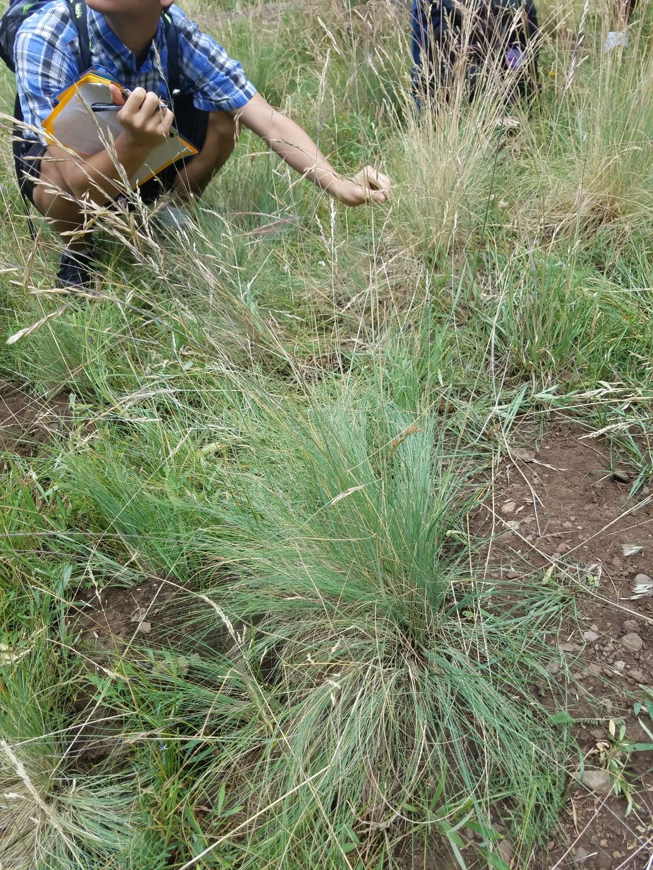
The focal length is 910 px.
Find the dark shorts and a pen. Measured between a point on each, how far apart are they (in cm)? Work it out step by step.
Dark shorts: at (151, 188), depth ≈ 197.2 cm
Pen: at (126, 97), depth ≈ 165.9 cm
Gap in the image plane ≈ 8.2 cm
Depth gap = 197.2 − 165.9 = 31.3 cm
Distance = √(gap in the image plane² + depth gap²) = √(8.2² + 31.3²) = 32.4 cm
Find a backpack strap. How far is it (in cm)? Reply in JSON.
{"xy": [171, 53], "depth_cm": 173.9}
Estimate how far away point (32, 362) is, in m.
1.692
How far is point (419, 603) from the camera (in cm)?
115.9
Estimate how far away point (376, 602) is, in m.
1.152
